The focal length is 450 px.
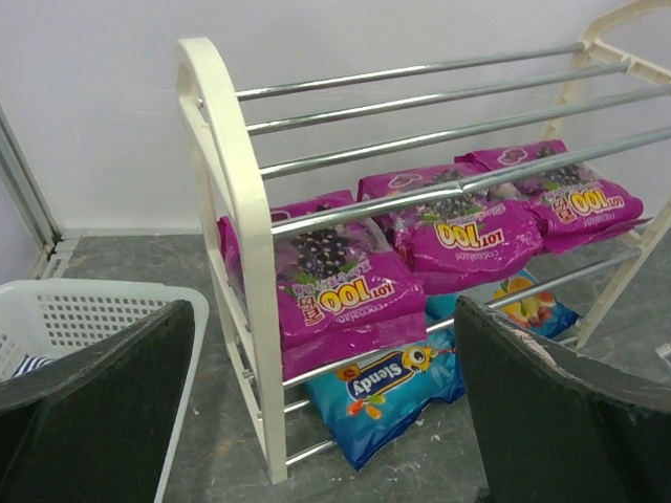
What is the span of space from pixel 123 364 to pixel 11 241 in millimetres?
742

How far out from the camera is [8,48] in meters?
0.57

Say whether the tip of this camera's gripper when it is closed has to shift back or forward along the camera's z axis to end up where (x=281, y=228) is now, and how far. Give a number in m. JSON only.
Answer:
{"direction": "forward", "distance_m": 0.101}

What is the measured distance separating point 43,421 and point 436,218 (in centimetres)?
39.0

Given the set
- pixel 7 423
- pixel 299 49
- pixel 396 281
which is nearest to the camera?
pixel 7 423

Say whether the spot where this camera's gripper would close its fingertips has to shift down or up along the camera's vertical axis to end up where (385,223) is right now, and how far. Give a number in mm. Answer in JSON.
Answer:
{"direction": "up", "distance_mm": 46}

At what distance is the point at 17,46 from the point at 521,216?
2.121ft

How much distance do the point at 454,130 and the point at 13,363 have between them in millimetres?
560

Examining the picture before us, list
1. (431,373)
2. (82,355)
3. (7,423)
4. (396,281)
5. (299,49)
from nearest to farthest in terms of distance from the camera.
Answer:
(7,423), (82,355), (396,281), (431,373), (299,49)

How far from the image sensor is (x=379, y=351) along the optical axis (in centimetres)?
39.6

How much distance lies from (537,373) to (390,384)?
1.437 feet

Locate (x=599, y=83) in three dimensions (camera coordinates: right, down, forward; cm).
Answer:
(38.9, -24.8, 67.0)

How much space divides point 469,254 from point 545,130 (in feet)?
0.93

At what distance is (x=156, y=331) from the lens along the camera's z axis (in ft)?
0.38

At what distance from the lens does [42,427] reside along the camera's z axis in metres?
0.07

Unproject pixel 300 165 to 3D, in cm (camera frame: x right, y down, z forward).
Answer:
(-2.3, -5.6, 29.5)

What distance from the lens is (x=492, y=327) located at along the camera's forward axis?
0.12 metres

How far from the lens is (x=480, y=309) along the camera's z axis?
0.13 metres

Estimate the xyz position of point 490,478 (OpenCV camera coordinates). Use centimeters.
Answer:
(4.0, 5.9, 11.7)

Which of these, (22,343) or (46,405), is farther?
(22,343)

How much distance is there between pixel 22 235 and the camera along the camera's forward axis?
2.333 feet

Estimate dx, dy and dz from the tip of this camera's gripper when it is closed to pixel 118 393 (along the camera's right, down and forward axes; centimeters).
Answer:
(-4.1, 1.1, -5.5)

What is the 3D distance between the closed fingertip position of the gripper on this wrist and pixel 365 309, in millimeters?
213

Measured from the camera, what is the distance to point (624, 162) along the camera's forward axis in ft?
2.56

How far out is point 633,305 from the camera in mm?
700

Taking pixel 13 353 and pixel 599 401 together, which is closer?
pixel 599 401

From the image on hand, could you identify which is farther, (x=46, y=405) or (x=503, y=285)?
(x=503, y=285)
